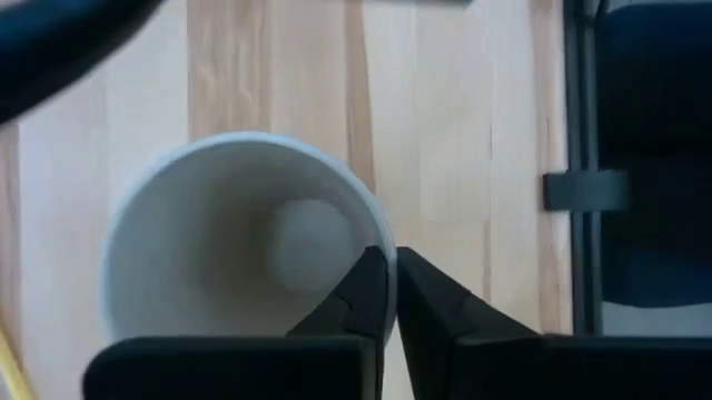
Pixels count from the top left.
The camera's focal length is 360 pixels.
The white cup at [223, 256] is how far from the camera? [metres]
That's 0.146 m.
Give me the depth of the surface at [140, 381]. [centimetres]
About 3.6 cm from the camera.
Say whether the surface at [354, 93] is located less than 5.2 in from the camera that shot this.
No
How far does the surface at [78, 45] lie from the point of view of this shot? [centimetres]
Roughly 20.2 cm from the viewpoint.
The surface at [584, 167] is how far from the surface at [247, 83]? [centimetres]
I'd say 22.9 cm.
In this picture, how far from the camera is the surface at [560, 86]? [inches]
It's roughly 10.0 in from the lens.
